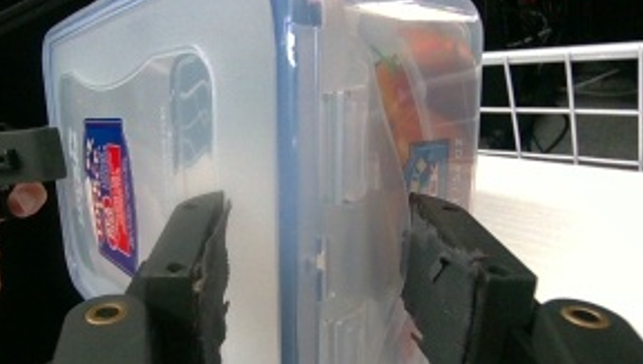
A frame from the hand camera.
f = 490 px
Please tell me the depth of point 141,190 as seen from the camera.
Depth: 173 millimeters.
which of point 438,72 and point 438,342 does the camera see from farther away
That would be point 438,72.
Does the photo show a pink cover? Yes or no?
No
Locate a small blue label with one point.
427,164
